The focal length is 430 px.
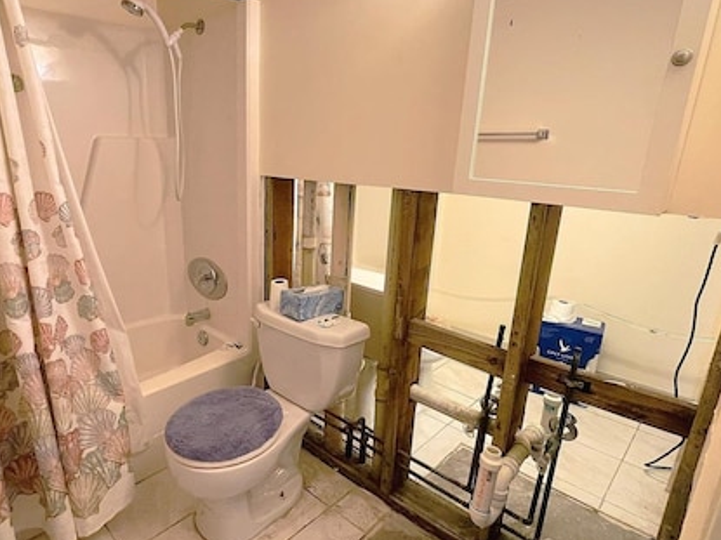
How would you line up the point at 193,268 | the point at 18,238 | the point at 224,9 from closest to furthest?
1. the point at 18,238
2. the point at 224,9
3. the point at 193,268

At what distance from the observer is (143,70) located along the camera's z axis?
6.69 feet

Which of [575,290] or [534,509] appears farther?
[575,290]

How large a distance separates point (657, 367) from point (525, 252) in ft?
4.52

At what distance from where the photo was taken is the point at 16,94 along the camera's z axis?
1.02m

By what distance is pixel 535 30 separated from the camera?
1.10 metres

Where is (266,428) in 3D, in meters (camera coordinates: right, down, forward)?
(-0.34, 0.55, 1.47)

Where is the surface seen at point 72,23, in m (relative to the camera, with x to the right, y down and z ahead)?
(-1.31, -1.12, 1.77)

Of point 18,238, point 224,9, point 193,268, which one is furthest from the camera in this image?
point 193,268

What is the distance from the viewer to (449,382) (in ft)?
7.21

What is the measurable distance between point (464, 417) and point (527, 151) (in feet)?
2.90

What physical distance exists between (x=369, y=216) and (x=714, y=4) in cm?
130

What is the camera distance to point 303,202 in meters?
1.80

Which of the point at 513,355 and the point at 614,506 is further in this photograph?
the point at 614,506

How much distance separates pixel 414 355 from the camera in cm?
164

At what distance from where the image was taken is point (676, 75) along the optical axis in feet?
3.19

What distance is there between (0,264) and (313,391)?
1.08 m

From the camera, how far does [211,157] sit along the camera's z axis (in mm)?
1935

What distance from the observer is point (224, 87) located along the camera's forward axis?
70.1 inches

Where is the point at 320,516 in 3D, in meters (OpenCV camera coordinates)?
(-0.17, 0.95, 1.67)

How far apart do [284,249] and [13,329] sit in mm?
1084

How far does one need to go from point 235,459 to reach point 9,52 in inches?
52.6

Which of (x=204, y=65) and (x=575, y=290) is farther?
(x=575, y=290)
